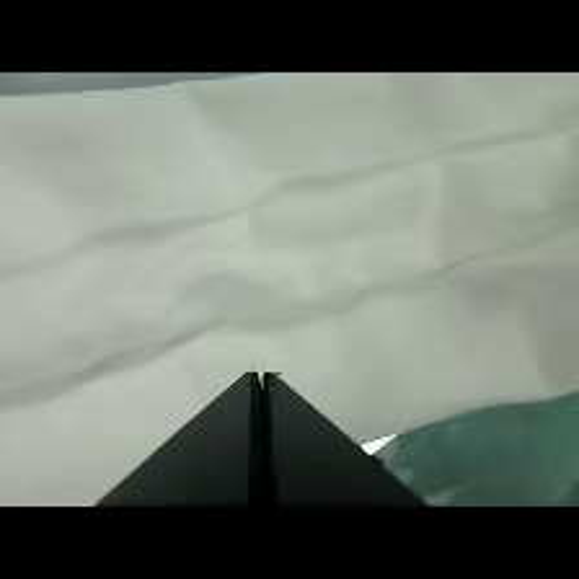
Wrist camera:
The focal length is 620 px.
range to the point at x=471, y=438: 0.368 metres
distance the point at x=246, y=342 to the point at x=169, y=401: 0.045 metres
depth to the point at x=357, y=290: 0.323 metres
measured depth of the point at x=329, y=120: 0.311 metres
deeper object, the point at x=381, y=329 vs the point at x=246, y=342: the point at x=381, y=329
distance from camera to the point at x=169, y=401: 0.264 metres
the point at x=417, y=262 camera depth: 0.346 metres
